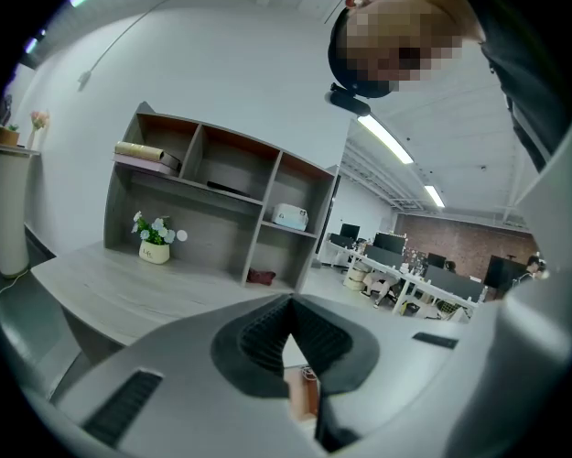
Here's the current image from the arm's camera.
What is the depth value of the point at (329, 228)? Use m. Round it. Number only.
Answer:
3.58
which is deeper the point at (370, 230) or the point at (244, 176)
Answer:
point at (370, 230)
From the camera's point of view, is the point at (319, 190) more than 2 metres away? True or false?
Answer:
False.
